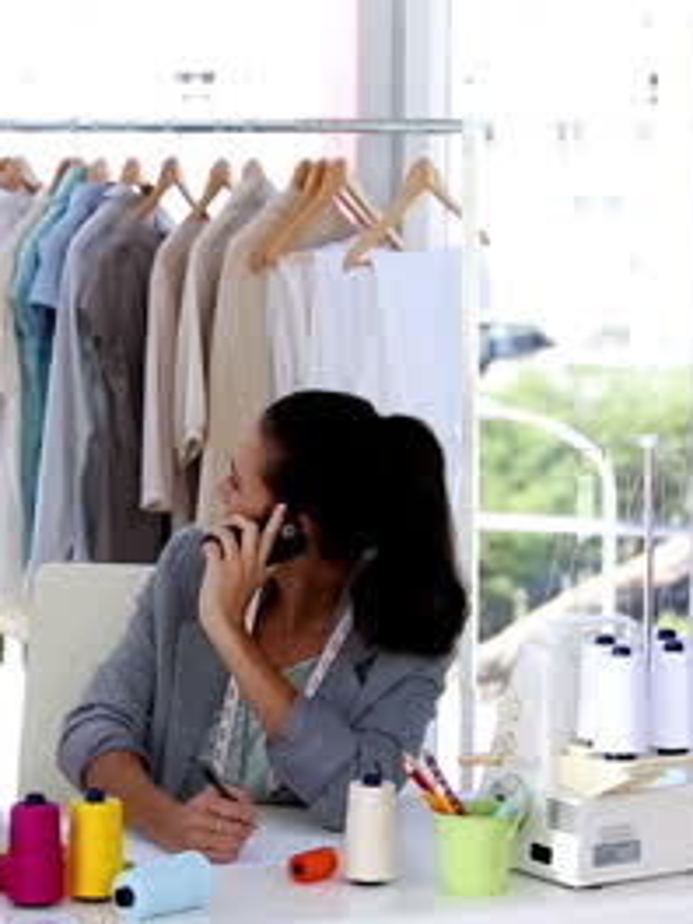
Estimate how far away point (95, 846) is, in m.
2.86
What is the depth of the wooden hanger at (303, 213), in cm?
459.4
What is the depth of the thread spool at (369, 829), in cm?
290.0
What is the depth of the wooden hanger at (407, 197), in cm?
462.5
